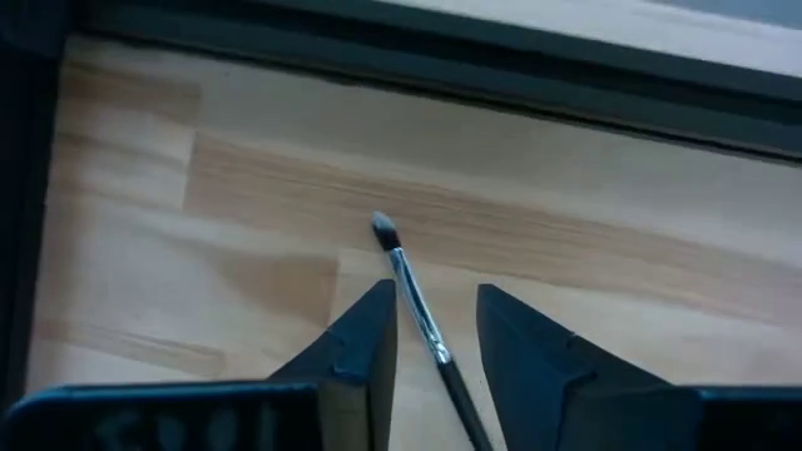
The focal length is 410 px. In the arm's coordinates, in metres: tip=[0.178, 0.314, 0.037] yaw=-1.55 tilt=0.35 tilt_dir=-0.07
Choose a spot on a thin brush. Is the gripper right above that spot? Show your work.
Thin brush: at (427, 328)
Spot straight below the gripper: (434, 288)
Gap right in the image ≈ -0.002 m
Gap up in the image ≈ -0.013 m
Image right, in the arm's axes = (cos(yaw), sin(yaw)) = (cos(-1.55), sin(-1.55)) = (0.021, -1.000)
Image up, in the arm's axes = (-sin(yaw), cos(yaw)) = (1.000, 0.021)
Move = gap right × image right + gap up × image up = -0.002 × (0.021, -1.000) + (-0.013) × (1.000, 0.021) = (-0.013, 0.002) m
New position = tip + move = (0.178, 0.314) + (-0.013, 0.002) = (0.165, 0.316) m
Distance to move = √((-0.013)² + 0.002²) = 0.013 m
Lined up (within 0.02 m)? 0.013 < 0.02, so yes
